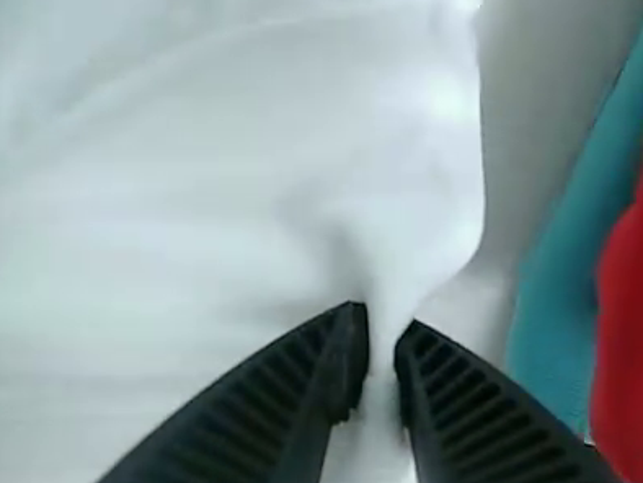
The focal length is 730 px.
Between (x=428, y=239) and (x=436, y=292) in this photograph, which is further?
(x=436, y=292)

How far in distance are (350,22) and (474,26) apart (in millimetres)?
28

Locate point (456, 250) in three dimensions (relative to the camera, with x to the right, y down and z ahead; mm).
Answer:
(31, 2, 167)

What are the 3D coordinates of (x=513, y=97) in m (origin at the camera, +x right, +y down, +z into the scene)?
(0.046, -0.035, 0.172)

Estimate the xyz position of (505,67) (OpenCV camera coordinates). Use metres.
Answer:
(0.043, -0.041, 0.170)

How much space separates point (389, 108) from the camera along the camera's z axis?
16.7 cm

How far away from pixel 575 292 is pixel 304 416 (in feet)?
0.24

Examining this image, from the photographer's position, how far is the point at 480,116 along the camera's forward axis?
0.17 metres

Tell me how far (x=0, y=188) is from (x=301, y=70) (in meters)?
0.07

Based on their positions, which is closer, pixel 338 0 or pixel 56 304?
pixel 338 0

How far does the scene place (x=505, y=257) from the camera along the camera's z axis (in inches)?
7.39

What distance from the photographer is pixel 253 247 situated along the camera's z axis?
0.18 m

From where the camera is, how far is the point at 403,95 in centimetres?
16.6

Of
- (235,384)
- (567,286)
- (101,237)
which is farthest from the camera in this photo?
(101,237)

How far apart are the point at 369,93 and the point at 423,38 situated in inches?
0.68

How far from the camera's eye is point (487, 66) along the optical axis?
169mm

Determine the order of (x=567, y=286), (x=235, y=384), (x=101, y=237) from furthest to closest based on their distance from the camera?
1. (x=101, y=237)
2. (x=567, y=286)
3. (x=235, y=384)

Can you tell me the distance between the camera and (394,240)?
0.16 meters

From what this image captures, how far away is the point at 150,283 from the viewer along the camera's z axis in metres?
0.18

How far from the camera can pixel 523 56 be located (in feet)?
0.55

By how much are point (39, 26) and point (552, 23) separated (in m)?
0.12

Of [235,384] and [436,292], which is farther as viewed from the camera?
[436,292]
